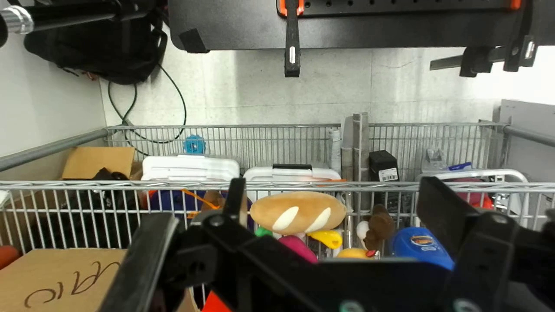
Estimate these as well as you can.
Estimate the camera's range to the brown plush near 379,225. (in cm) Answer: 45.7 centimetres
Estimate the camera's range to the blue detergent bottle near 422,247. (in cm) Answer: 44.2 centimetres
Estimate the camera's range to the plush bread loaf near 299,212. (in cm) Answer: 44.8 centimetres
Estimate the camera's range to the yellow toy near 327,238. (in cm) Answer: 49.5 centimetres
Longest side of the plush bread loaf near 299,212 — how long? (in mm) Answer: 139 millimetres
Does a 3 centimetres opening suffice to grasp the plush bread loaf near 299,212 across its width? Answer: no
